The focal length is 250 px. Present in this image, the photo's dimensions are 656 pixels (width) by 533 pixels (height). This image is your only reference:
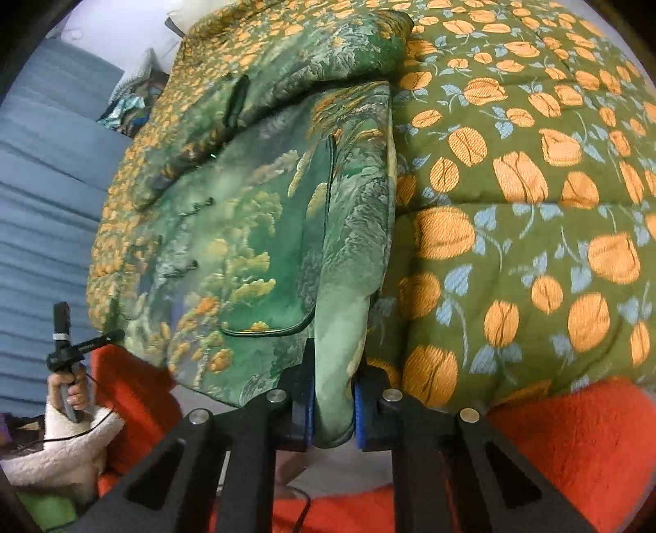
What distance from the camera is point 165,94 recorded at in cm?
90.5

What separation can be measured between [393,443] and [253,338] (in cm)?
13.9

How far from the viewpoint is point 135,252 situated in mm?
392

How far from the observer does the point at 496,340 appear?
0.138 metres

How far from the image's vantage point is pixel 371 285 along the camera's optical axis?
0.094 metres

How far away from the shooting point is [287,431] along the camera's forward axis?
6.4 centimetres

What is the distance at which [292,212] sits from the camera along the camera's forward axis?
0.194 meters

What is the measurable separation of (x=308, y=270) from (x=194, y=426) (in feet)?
0.409

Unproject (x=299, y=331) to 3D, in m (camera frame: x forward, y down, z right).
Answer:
(0.158, 0.032, -0.020)

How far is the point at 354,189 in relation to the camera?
117mm

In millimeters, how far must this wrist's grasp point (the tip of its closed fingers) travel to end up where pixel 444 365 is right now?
79

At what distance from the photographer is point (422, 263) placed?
17.4cm

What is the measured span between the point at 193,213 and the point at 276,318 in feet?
0.767

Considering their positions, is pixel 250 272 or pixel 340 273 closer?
pixel 340 273

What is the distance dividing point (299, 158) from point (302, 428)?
0.212 metres

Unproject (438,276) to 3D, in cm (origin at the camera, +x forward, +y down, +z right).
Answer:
(16.5, -0.3, 7.5)

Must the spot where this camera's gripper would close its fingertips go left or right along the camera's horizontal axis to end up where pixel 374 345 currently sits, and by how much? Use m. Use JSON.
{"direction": "right", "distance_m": 0.027}

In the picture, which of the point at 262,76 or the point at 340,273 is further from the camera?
the point at 262,76

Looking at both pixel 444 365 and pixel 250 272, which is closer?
pixel 444 365

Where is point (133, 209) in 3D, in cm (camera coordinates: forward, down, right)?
(51.4, -19.7, -54.5)

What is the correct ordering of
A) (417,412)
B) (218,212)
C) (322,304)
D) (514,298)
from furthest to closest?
(218,212) > (514,298) > (322,304) > (417,412)

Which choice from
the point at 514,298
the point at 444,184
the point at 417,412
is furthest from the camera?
the point at 444,184

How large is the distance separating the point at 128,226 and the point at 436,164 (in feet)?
2.295

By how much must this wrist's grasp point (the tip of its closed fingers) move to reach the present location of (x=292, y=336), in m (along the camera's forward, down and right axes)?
(0.030, -0.001, -0.026)

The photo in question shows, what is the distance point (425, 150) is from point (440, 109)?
0.058m

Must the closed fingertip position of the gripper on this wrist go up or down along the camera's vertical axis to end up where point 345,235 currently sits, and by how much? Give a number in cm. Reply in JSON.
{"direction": "up", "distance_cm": 5.6}

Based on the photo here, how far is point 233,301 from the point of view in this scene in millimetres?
203
